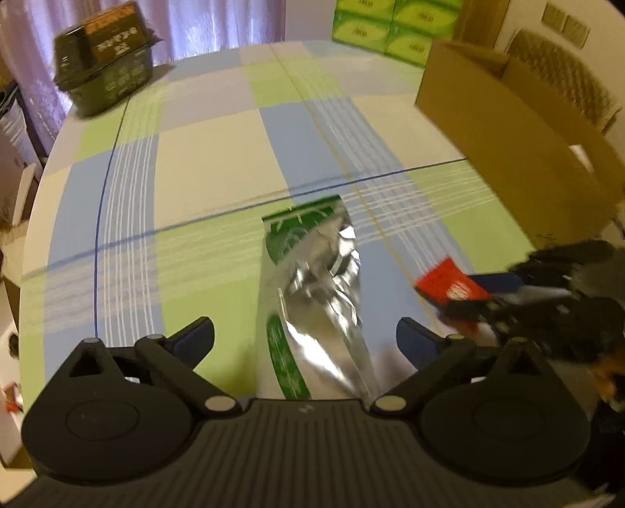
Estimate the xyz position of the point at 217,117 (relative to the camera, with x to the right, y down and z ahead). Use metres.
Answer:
(-0.123, -0.185, 0.361)

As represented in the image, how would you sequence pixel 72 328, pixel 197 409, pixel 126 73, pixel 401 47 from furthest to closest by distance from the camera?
1. pixel 401 47
2. pixel 126 73
3. pixel 72 328
4. pixel 197 409

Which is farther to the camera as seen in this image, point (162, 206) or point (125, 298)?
point (162, 206)

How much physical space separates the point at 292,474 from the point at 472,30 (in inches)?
42.07

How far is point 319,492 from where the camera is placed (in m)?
0.037

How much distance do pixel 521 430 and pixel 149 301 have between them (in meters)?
0.259

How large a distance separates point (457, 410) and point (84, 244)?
33.7 centimetres

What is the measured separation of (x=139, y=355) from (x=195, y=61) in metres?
0.596

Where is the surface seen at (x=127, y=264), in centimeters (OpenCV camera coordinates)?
(-17.0, 1.3, 24.0)

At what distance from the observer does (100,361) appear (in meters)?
0.069

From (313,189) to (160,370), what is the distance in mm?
254

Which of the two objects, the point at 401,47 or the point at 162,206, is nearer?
the point at 162,206

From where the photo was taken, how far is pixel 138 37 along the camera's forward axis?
327 millimetres

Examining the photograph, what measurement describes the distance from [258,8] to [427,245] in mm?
1392

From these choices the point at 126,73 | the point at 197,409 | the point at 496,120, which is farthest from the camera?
the point at 126,73

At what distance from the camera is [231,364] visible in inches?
8.06

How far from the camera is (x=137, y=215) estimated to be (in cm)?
27.0

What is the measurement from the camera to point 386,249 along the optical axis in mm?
267

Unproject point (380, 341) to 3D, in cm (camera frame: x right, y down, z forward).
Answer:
(5.9, 7.2, 22.0)

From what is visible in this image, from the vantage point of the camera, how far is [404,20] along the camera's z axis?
0.438 metres

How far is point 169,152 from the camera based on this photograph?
0.320 metres

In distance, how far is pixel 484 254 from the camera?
271 millimetres

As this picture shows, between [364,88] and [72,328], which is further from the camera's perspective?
[364,88]
